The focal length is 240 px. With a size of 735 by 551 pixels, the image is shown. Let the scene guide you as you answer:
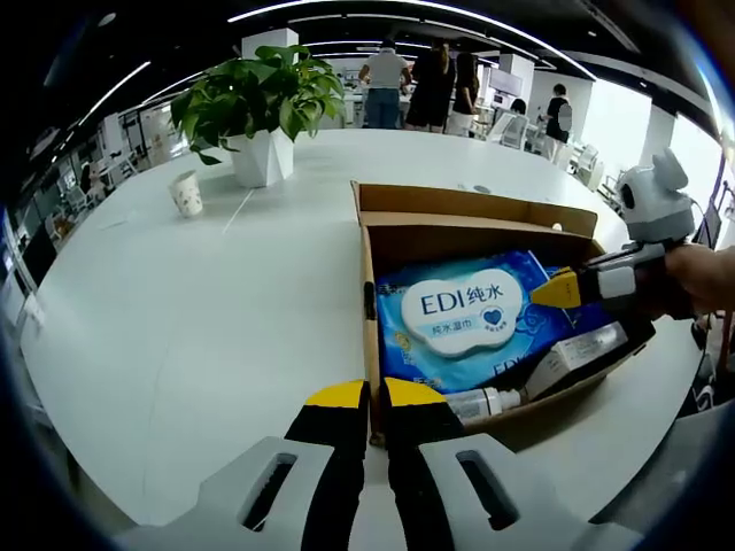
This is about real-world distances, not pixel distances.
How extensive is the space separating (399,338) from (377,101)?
9.361 feet

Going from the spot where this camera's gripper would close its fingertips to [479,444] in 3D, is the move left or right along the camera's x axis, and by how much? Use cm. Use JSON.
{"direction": "right", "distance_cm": 3.4}

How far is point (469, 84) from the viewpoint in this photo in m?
2.026

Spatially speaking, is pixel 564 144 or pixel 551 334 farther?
pixel 564 144

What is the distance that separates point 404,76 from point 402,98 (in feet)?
0.953

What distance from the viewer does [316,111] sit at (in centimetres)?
38.8

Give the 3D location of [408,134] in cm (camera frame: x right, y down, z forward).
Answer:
(12.9, -54.9, 84.7)

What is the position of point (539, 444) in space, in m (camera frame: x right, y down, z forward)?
(0.148, 0.156, 0.139)

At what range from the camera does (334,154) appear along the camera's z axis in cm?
62.3

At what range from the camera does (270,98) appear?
1.011ft

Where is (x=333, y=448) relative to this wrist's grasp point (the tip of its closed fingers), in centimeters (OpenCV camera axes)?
(-1.0, 0.2, -6.7)

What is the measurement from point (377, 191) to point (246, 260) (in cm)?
20.6

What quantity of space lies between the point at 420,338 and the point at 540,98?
7.221 m

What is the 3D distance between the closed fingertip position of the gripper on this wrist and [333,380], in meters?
0.089

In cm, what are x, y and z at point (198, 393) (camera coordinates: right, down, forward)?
(-17.4, 11.8, 16.7)

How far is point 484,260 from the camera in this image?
220 mm

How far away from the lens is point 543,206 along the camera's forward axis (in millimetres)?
314

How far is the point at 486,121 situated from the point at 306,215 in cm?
390.3

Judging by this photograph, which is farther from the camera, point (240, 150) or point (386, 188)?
point (240, 150)

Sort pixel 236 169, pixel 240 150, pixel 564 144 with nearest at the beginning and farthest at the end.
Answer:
pixel 240 150 < pixel 236 169 < pixel 564 144

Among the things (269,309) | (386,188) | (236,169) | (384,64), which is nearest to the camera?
(269,309)

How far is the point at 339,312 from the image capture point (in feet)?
0.810

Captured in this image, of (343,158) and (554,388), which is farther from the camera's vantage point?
(343,158)

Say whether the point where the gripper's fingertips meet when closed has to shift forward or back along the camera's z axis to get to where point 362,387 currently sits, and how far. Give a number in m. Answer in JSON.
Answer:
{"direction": "back", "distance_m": 0.025}

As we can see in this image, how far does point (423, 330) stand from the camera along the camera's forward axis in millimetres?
191

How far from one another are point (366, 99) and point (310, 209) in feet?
8.569

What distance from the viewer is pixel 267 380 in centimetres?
18.9
